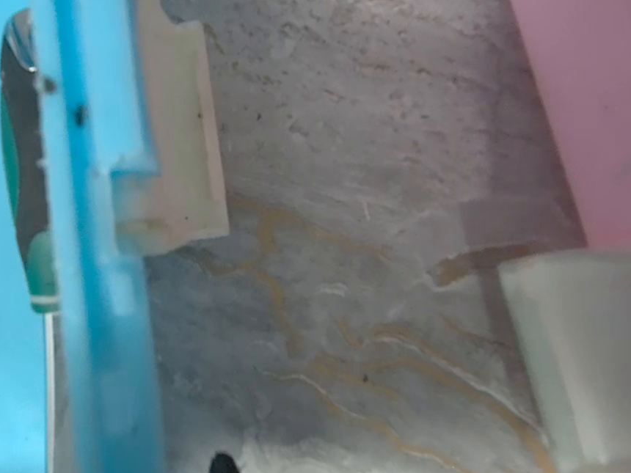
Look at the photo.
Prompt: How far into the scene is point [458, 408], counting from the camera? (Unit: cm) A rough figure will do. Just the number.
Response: 13

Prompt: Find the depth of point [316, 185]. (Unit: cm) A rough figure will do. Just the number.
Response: 13

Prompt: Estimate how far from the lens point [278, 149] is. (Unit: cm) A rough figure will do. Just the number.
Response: 12

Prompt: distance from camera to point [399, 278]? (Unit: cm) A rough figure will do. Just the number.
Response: 13

